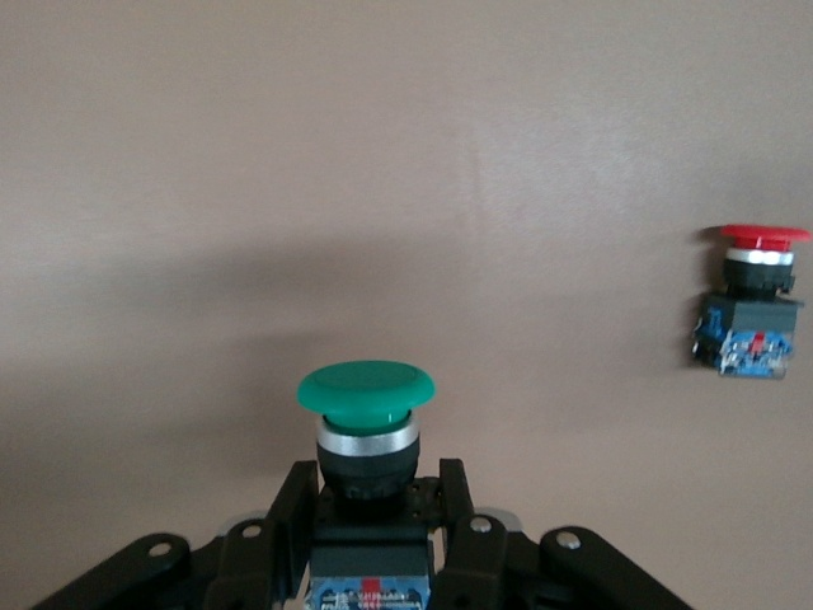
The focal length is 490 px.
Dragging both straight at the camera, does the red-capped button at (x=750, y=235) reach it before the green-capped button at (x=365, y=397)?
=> no
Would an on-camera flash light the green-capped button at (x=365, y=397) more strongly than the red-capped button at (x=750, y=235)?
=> yes
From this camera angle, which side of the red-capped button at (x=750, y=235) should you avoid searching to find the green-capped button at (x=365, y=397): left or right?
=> right
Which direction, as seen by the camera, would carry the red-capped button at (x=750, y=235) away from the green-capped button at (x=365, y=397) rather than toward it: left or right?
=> right
